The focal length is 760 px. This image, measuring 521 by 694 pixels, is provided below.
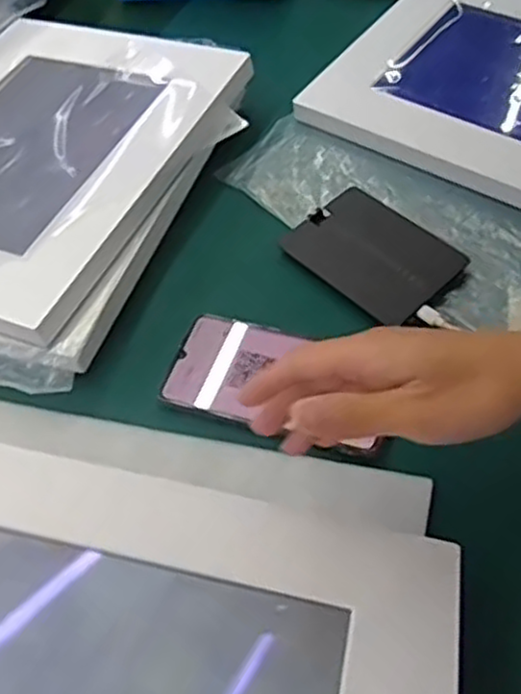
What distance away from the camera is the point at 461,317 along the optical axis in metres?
0.502

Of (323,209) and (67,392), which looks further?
(323,209)

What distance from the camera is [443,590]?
37.5cm

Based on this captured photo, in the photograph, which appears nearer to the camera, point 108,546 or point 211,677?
point 211,677

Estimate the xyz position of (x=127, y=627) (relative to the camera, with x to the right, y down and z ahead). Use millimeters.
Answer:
(-56, 119, 345)

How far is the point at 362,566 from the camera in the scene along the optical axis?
38.5 centimetres

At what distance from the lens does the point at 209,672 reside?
33.7 cm

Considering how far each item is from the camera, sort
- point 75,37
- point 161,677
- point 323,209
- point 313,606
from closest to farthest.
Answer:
point 161,677
point 313,606
point 323,209
point 75,37

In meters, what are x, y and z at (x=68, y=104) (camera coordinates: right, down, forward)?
(-0.155, -0.197, 0.616)

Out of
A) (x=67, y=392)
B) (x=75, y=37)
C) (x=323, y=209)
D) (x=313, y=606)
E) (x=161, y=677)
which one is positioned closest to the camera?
(x=161, y=677)

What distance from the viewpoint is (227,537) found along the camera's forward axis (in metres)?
0.393

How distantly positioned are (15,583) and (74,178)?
306 millimetres

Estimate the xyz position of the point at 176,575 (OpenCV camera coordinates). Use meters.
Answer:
(-0.039, 0.106, 0.373)

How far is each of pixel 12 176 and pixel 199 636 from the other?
0.380 meters

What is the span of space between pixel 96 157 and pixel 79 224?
66 millimetres

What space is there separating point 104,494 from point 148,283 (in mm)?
190

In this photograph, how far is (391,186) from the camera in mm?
589

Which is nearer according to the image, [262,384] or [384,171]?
[262,384]

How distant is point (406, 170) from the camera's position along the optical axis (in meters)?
0.600

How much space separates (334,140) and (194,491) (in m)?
0.339

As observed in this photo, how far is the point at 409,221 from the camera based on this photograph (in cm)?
55.3

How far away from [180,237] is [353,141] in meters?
0.171

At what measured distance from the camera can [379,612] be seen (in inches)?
14.43
